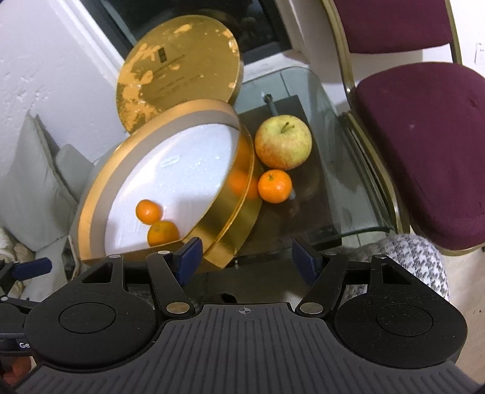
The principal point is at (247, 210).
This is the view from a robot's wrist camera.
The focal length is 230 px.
Write the position of the yellow apple relative to the camera as x, y, z, in cm, using the axes x right, y forward, z up.
(4.5, 27.7, 7.0)

